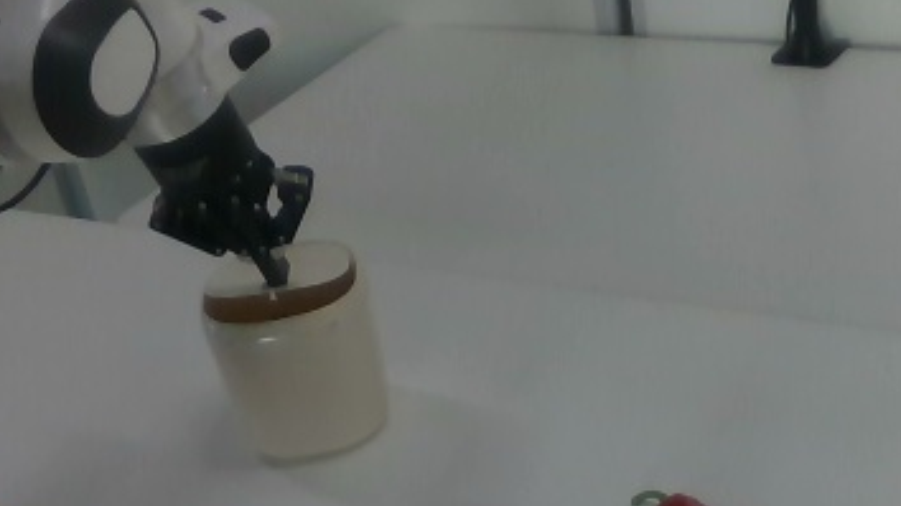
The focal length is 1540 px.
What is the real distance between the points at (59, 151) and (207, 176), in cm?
16.3
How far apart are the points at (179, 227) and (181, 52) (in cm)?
17.2
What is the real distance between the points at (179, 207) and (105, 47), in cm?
23.0
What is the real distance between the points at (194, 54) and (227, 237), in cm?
16.9
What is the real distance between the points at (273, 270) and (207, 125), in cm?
15.9
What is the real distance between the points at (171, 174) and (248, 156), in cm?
5.5
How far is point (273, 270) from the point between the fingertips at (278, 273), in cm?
1.9
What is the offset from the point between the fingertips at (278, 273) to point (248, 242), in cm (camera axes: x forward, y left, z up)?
-4.2, 1.4, 2.0
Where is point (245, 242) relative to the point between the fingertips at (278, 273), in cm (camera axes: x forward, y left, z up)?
-4.5, 1.6, 2.0
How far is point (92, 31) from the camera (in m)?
0.90
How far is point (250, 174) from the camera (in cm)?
109.9
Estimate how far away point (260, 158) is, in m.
1.11
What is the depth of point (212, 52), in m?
1.02
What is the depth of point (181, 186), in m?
1.07
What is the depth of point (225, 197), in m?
1.12
